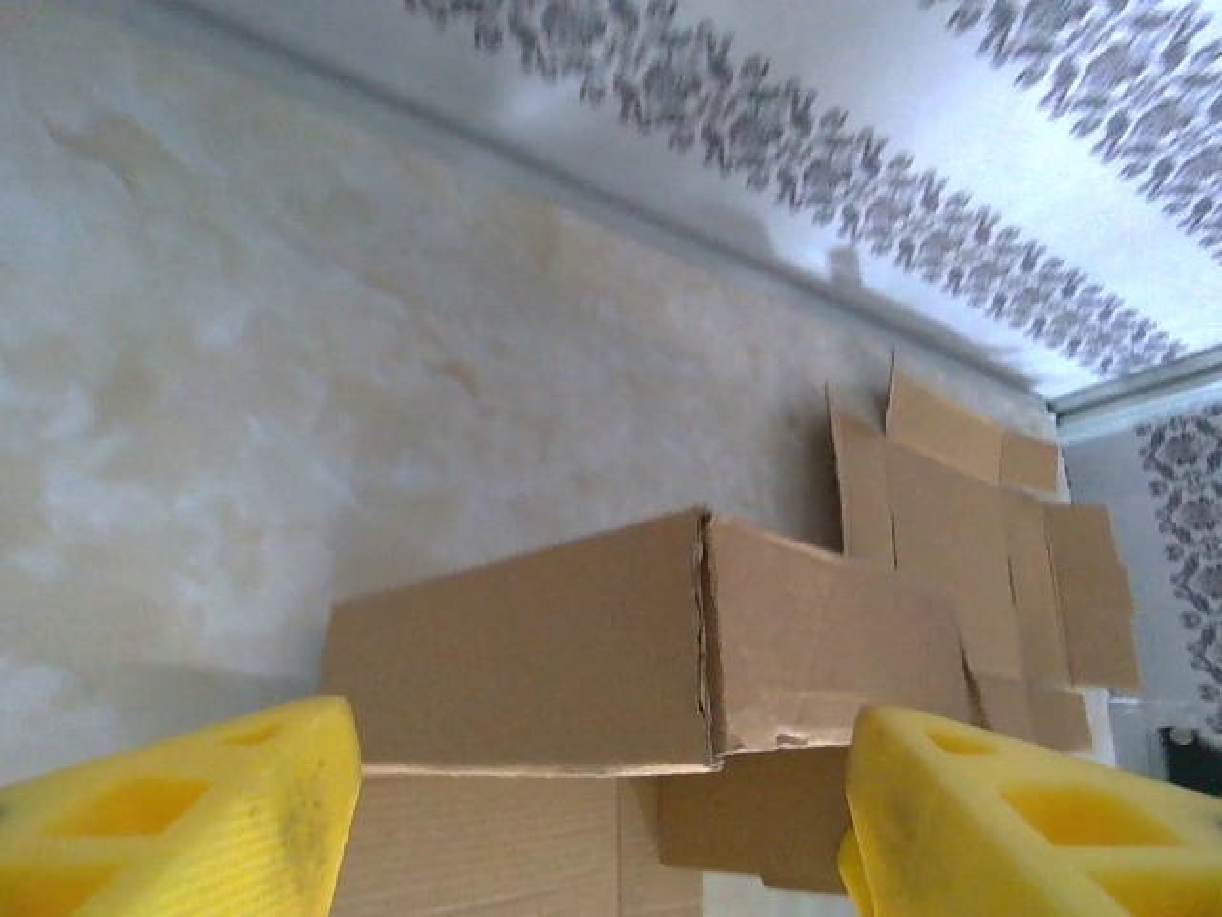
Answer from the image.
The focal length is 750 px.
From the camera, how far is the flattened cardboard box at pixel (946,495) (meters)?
0.549
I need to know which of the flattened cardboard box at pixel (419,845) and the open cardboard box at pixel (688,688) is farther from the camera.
flattened cardboard box
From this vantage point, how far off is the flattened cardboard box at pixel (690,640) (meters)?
0.160
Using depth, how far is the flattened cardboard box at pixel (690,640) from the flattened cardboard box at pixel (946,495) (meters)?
0.455
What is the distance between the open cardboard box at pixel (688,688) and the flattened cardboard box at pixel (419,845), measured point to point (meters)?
0.173
